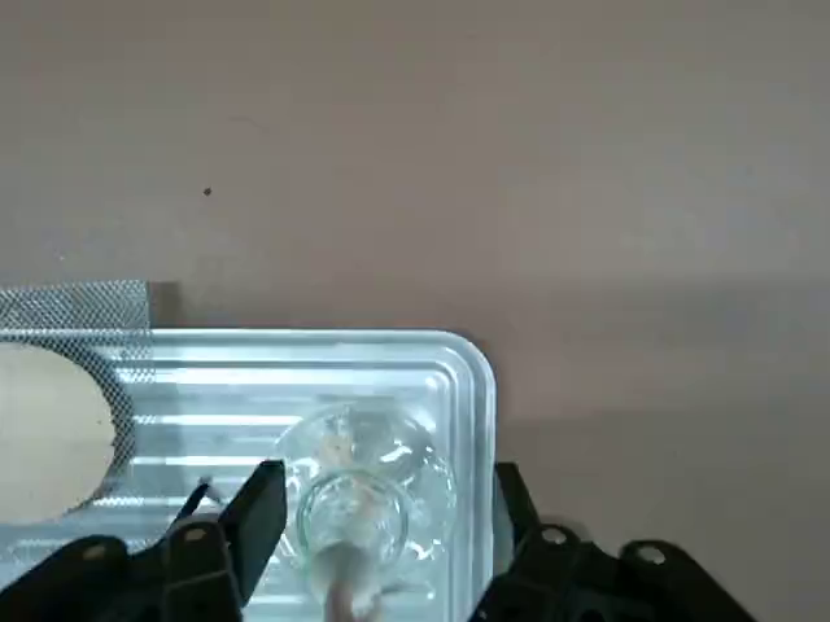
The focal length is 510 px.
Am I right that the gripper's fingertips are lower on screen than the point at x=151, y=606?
no
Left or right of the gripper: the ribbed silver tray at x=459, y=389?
right
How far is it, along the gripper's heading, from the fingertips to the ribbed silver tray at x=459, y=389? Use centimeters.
8.1
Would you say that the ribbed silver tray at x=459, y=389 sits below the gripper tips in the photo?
no
